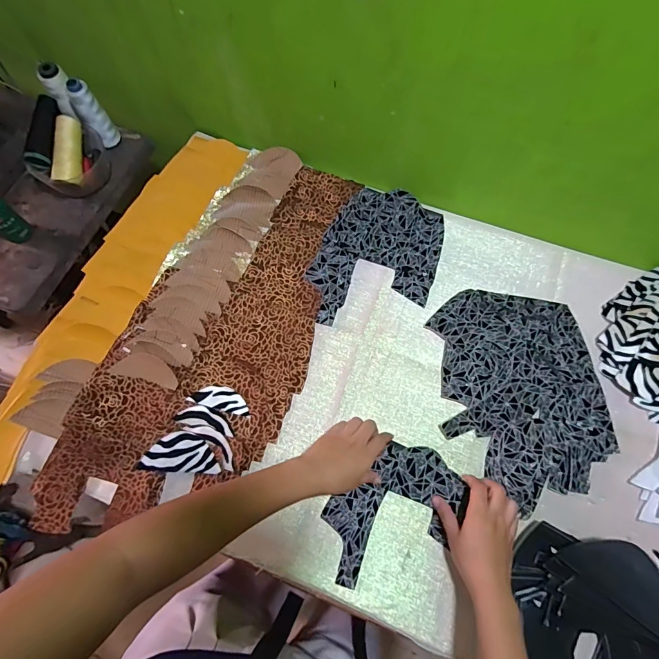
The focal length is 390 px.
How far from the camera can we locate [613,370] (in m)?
0.563

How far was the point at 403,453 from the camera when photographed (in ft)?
1.715

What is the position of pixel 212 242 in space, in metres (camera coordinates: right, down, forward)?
(-0.192, -0.143, 0.638)

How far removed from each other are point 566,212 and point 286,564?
63.9 cm

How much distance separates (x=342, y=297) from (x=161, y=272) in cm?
28.7

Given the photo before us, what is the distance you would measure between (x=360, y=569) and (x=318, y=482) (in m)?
0.143

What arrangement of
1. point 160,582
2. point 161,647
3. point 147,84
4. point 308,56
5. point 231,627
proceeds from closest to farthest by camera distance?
point 160,582
point 161,647
point 231,627
point 308,56
point 147,84

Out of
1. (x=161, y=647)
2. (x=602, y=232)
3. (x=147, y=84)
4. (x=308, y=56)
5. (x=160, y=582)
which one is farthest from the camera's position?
(x=147, y=84)

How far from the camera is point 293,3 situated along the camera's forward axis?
48.0 centimetres

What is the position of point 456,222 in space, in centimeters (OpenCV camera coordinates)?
(21.6, -18.2, 65.9)

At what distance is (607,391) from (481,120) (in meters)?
0.418

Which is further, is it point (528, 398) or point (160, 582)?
point (528, 398)

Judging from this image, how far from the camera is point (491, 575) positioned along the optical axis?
0.414 meters

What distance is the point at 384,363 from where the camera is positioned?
577 millimetres

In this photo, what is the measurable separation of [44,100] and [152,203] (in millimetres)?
248

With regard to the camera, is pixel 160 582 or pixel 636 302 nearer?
pixel 160 582

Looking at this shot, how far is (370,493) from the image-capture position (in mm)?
512

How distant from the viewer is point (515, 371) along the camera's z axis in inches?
21.82

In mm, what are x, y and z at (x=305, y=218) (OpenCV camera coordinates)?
(-41, -188, 658)

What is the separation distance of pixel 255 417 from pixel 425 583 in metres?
0.299

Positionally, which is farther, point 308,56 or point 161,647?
point 308,56

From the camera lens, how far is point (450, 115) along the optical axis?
51.6 centimetres

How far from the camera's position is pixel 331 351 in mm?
582
